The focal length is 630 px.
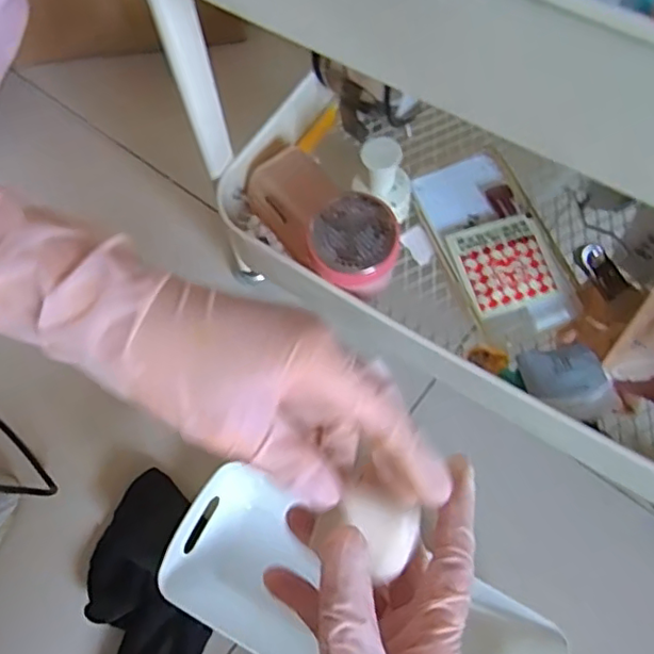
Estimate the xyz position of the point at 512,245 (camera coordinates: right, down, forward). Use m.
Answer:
(0.127, -0.055, 0.429)

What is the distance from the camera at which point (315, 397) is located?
24.6 cm

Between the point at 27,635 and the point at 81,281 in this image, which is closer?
the point at 81,281

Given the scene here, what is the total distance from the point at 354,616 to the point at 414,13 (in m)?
0.208

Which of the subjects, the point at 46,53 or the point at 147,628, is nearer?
the point at 147,628

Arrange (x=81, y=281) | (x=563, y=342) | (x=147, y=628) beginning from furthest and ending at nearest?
1. (x=147, y=628)
2. (x=563, y=342)
3. (x=81, y=281)

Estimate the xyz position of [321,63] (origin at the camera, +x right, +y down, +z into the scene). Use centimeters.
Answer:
(-0.4, -18.0, 43.0)

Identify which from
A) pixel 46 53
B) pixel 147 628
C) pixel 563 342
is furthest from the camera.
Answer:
pixel 46 53

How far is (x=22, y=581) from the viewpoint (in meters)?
0.496

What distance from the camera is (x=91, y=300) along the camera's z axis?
233 millimetres

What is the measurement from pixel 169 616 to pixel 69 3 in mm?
595

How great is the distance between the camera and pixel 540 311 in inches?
16.40

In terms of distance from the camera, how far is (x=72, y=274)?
0.758 feet

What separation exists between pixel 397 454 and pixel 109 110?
25.79 inches

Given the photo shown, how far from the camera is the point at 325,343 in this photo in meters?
0.242

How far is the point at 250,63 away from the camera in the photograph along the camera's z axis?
0.736 metres

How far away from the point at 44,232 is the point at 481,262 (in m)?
0.283

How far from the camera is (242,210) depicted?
0.459m

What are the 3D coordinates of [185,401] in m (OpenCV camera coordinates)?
(-0.053, 0.028, 0.235)

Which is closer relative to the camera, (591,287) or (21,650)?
(591,287)

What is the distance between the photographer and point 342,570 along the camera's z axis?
0.809ft

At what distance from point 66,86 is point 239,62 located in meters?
0.201

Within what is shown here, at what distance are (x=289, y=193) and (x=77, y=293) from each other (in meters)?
0.228
